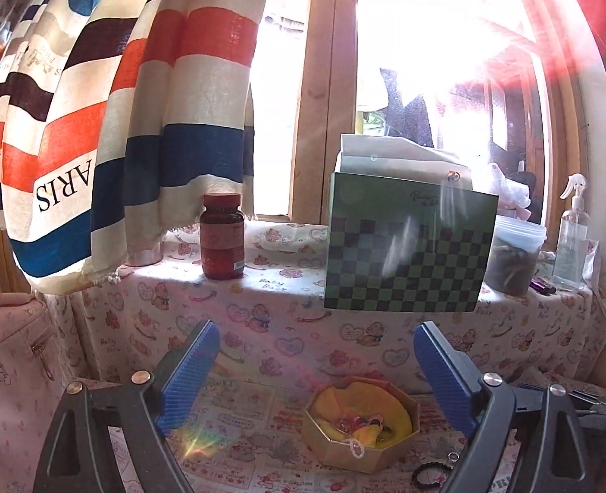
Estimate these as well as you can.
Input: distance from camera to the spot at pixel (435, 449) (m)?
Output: From where the picture was taken, the spot at pixel (435, 449) is about 0.20 m away.
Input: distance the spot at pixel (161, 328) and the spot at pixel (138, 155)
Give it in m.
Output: The real-world distance between the spot at pixel (161, 328) and the spot at pixel (138, 155) is approximately 0.23 m.
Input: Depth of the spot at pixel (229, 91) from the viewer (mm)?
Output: The spot at pixel (229, 91) sits 242 mm from the camera.
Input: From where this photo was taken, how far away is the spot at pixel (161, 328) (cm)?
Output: The camera sees the spot at pixel (161, 328) at a depth of 31 cm.
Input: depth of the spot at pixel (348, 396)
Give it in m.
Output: The z-distance from the camera to the spot at pixel (348, 396) is 0.28 m.
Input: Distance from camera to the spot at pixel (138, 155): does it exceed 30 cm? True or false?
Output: False
